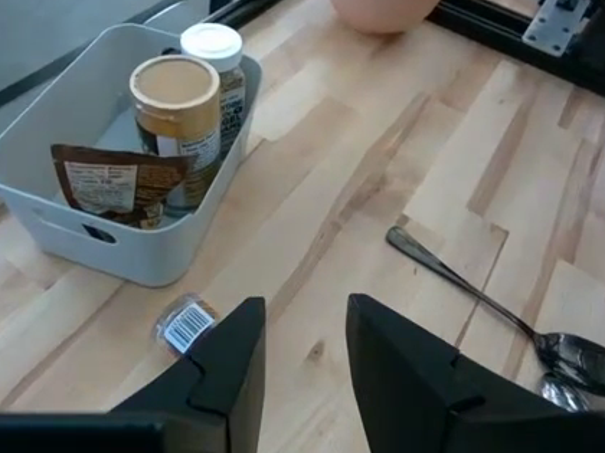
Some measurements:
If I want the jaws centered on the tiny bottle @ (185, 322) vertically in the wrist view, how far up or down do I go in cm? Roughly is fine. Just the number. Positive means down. +9
